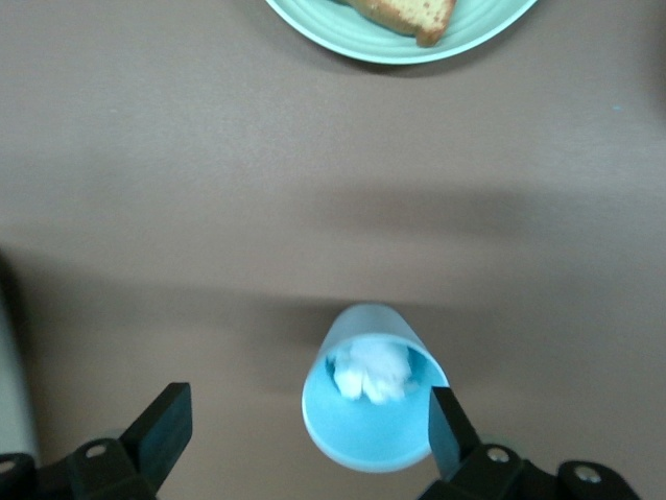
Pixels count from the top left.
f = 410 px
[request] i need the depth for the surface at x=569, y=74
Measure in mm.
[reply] 249 mm
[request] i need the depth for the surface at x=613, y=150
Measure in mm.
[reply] 256 mm
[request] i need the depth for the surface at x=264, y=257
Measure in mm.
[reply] 279 mm
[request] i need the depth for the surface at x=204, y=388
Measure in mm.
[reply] 301 mm
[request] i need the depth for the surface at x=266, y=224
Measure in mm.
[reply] 275 mm
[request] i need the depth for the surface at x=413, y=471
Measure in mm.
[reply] 308 mm
